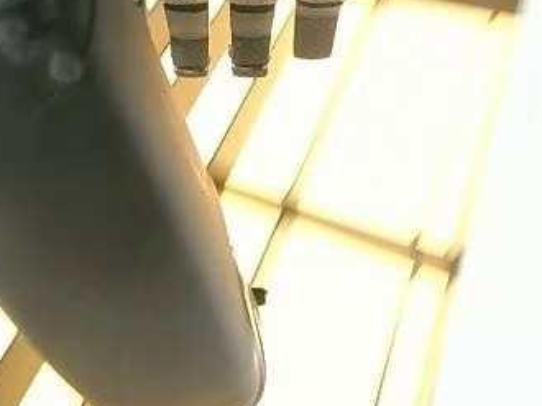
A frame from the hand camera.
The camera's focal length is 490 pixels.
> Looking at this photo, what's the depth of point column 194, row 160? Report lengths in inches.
approximately 2.8 inches
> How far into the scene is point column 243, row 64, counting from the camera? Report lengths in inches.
approximately 6.5 inches
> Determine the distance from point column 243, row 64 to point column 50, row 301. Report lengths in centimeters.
approximately 11.7 centimeters
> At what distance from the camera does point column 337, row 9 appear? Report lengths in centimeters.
approximately 15.7 centimeters
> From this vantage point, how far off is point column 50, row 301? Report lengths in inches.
approximately 2.6 inches
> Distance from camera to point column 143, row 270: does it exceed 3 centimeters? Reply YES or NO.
YES
